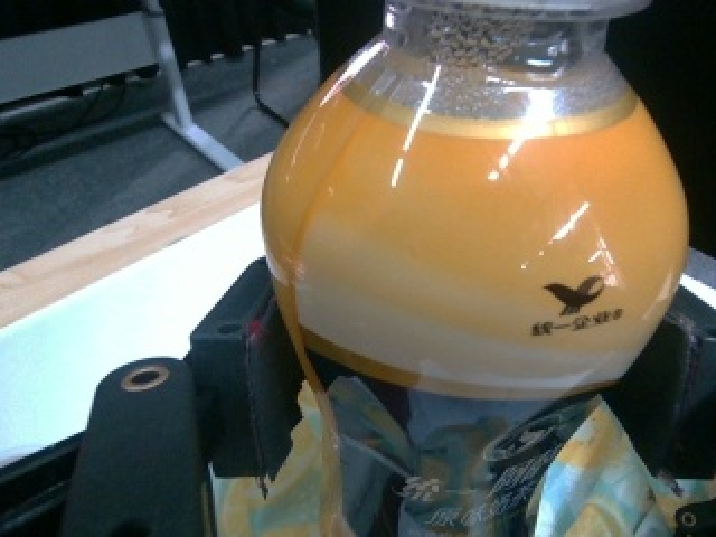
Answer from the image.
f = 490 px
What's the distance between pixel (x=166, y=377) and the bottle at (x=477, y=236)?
About 1.9 inches.
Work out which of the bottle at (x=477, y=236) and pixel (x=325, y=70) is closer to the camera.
The bottle at (x=477, y=236).
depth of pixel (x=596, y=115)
About 2.3 inches.
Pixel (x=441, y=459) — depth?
About 3.0 inches.
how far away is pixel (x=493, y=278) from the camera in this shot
About 2.3 inches.
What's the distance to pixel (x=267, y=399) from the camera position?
About 3.1 inches.
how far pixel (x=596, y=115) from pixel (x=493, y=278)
About 1.0 inches.
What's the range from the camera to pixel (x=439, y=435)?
About 2.8 inches.
